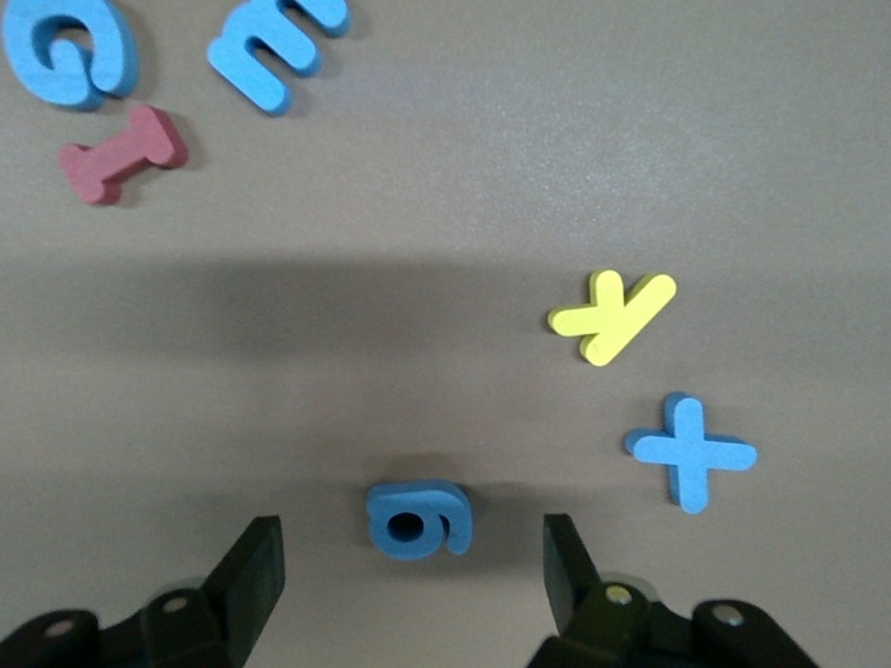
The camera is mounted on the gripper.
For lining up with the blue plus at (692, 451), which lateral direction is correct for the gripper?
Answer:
right
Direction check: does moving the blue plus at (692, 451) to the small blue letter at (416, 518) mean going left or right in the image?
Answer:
left
